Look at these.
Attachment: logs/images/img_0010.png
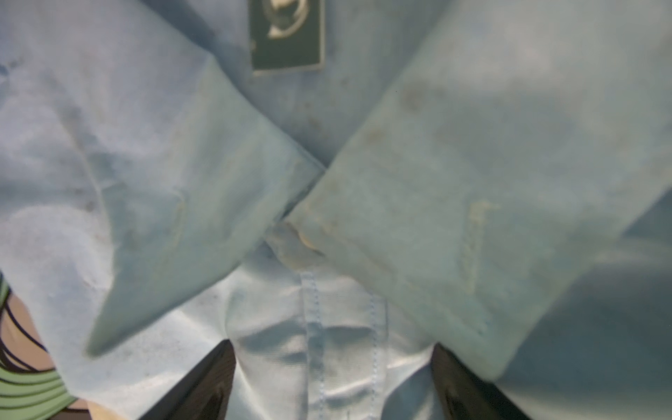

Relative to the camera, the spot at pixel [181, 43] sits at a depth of 7 cm.
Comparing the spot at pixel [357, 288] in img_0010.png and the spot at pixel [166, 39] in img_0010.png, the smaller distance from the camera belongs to the spot at pixel [166, 39] in img_0010.png.
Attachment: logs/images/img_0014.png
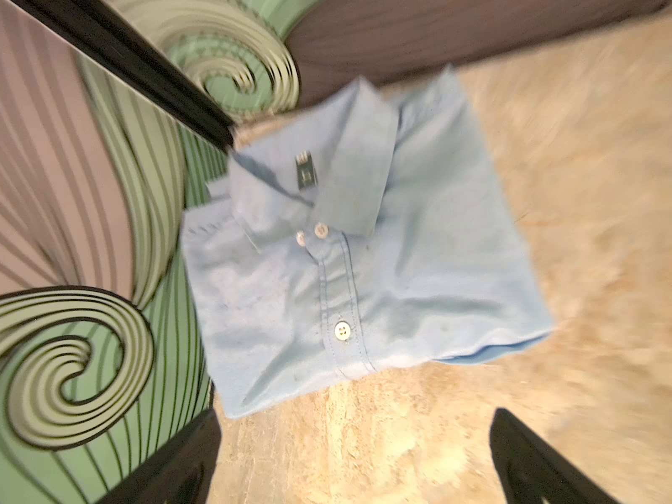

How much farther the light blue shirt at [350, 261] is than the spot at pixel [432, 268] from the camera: 3 cm.
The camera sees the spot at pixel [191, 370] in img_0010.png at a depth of 7 cm.
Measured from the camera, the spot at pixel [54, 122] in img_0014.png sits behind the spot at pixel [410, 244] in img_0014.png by 4 cm.
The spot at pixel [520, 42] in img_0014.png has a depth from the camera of 23 cm.
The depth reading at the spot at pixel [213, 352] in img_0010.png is 8 cm.
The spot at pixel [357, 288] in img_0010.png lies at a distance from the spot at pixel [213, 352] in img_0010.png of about 6 cm.
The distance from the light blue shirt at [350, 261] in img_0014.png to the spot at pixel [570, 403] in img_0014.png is 17 cm.
